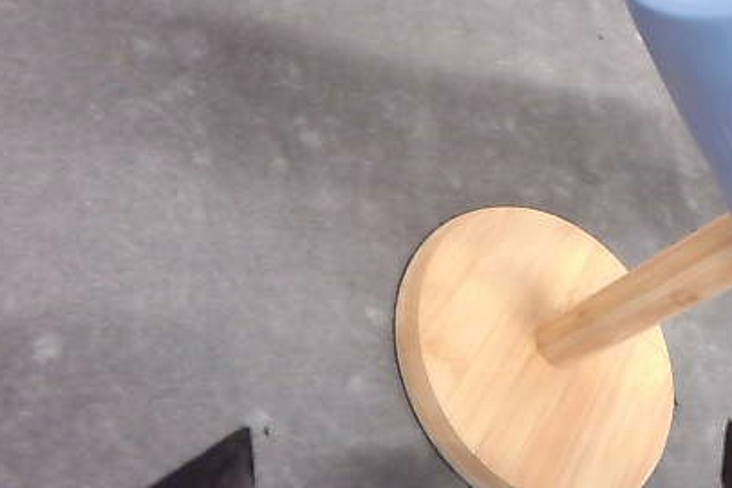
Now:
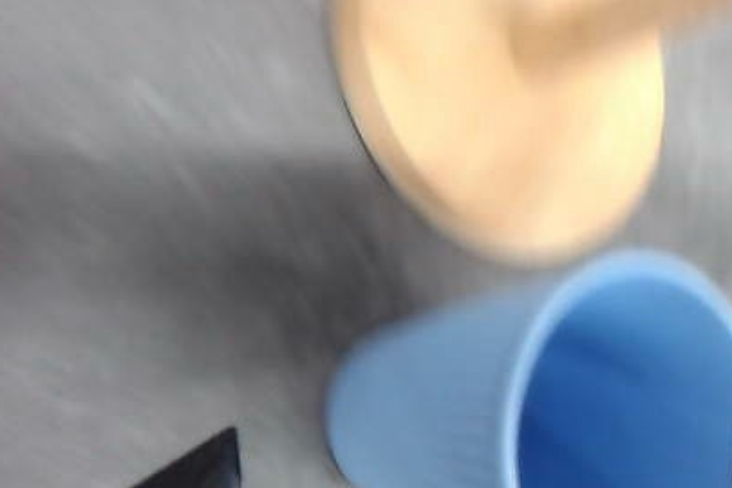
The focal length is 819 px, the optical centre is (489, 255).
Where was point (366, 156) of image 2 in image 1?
[430, 447]
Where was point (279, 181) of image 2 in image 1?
[364, 477]
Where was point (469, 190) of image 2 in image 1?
[517, 467]
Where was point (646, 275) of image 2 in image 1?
out of view
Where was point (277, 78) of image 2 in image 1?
[358, 393]
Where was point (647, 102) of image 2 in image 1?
[658, 373]
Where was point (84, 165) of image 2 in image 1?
hidden
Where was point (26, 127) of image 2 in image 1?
[176, 456]
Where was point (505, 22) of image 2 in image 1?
[531, 325]
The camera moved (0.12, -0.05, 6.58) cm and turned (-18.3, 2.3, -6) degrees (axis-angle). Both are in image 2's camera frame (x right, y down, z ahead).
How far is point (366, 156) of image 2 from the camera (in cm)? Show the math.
Same point in image 1: (430, 447)
Lens distortion: small
Corrected for the turn = (430, 447) rotated by (18.3, -2.3, 6) degrees = (392, 174)
Disparity in x = 392 - 366 = 26 px
Pixels from centre = 392 - 489 = -97 px
Depth = (focal length * move right - pixels from centre * move ahead) / disparity = (819 * 0.12 - (-97) * 6.58) / 26 = (98.28 - (-638.26)) / 26 = 736.54 / 26 = 28.3 cm
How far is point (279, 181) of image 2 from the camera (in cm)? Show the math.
Same point in image 1: (364, 477)
Lens distortion: small
Corrected for the turn = (364, 477) rotated by (18.3, -2.3, 6) degrees = (326, 196)
Disparity in x = 326 - 279 = 47 px
Pixels from centre = 326 - 489 = -163 px
Depth = (focal length * move right - pixels from centre * move ahead) / disparity = (819 * 0.12 - (-163) * 6.58) / 47 = (98.28 - (-1072.54)) / 47 = 1170.82 / 47 = 24.9 cm
